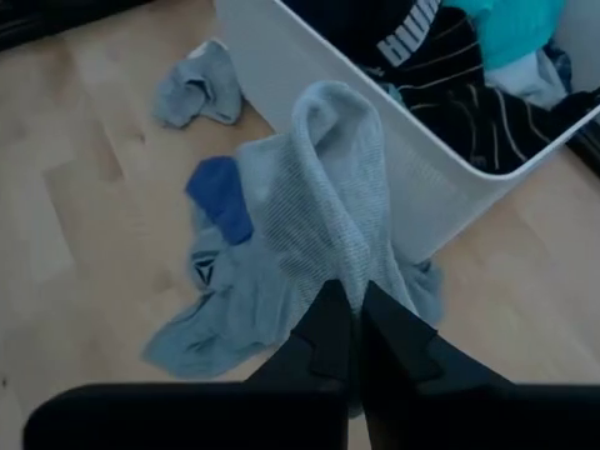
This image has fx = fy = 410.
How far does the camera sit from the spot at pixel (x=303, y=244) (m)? About 0.121 m
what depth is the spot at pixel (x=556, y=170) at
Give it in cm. About 50.4 cm
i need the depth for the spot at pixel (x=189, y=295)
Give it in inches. About 17.2 in
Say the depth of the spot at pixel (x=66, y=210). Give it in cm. About 48.2 cm
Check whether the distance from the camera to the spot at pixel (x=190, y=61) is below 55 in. Yes
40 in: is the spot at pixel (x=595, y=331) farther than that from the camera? No
